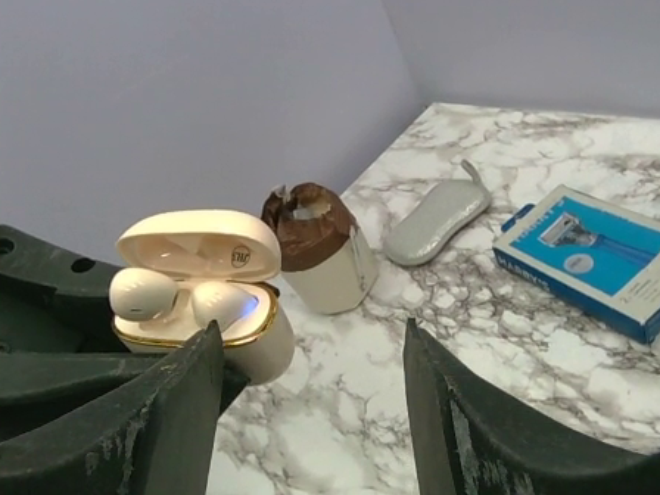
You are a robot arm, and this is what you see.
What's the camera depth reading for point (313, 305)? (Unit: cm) 72.0 centimetres.
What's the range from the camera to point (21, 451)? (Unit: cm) 7.6 centimetres.
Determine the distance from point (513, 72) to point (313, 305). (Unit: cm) 45.0 centimetres.
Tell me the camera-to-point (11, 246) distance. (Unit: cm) 22.0 centimetres.
